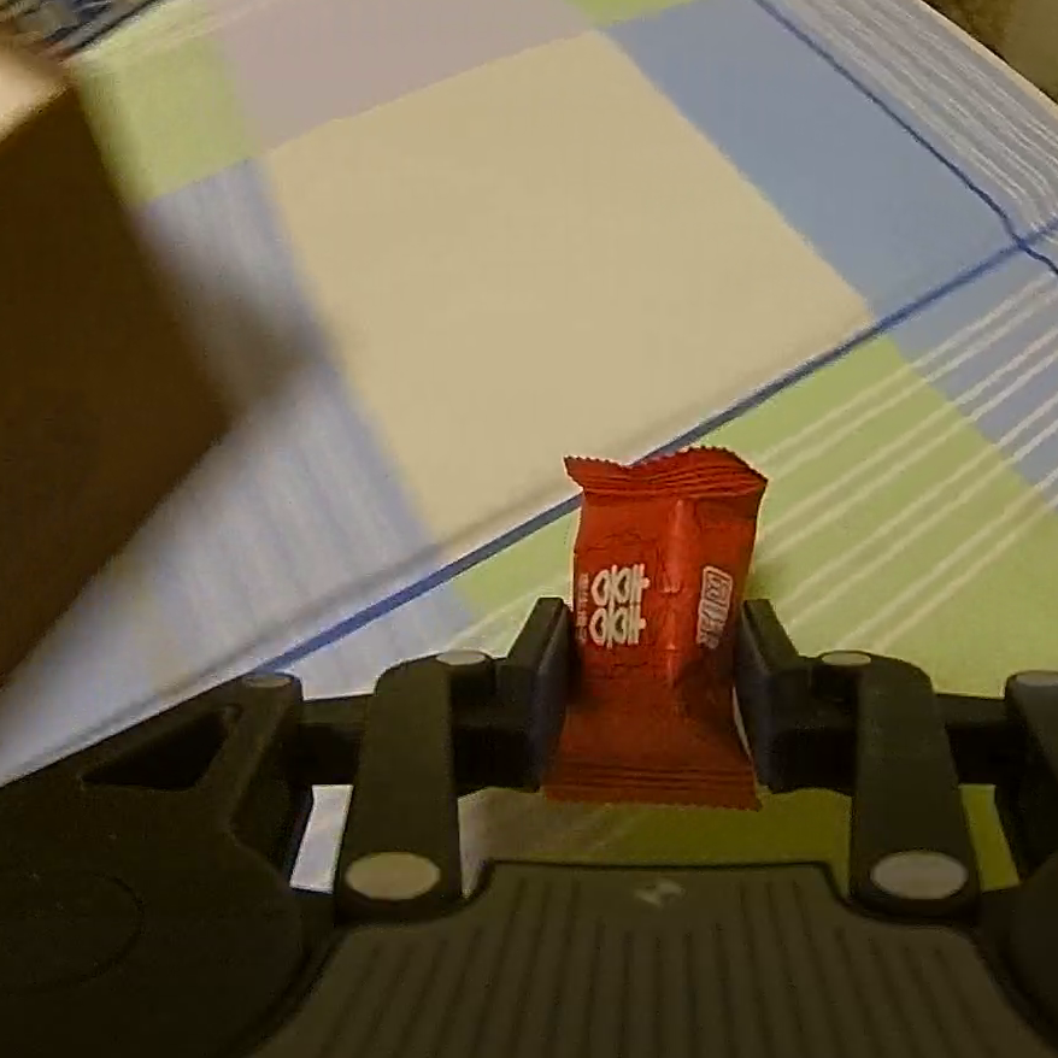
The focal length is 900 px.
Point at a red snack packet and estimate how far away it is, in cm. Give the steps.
Position in the image: (663, 547)
Edge pixels: (650, 802), (668, 455)
Size in the image = sqrt((668 - 650)**2 + (802 - 455)**2) = 347 px
Physical size ~ 5.8 cm
Distance from the camera = focal length * physical size / size in the image = 900 * 5.8 / 347 = 15.0 cm
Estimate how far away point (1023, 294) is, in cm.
28.0
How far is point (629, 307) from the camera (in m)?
0.26
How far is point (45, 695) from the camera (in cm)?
17.7
